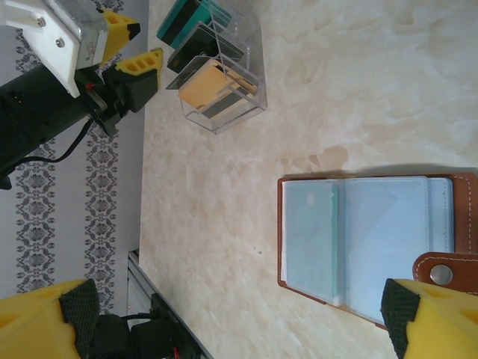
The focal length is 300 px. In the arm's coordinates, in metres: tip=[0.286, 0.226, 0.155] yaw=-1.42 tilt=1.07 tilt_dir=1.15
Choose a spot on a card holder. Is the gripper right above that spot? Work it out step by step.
Card holder: pixel (358, 239)
Going straight down, the gripper lands at: (434, 249)
Error right in the image ≈ -0.048 m
Error up in the image ≈ -0.001 m
Image right, in the arm's axes = (cos(yaw), sin(yaw)) = (cos(-1.42), sin(-1.42)) = (0.150, -0.989)
Image up, in the arm's axes = (-sin(yaw), cos(yaw)) = (0.989, 0.150)
Move = error right × image right + error up × image up = -0.048 × (0.150, -0.989) + (-0.001) × (0.989, 0.150) = (-0.008, 0.047) m
Target = tip + move = (0.286, 0.226) + (-0.008, 0.047) = (0.278, 0.273) m
Length of the move = √((-0.008)² + 0.047²) = 0.048 m
Lined up (within 0.02 m)? 0.048 ≥ 0.02, so no
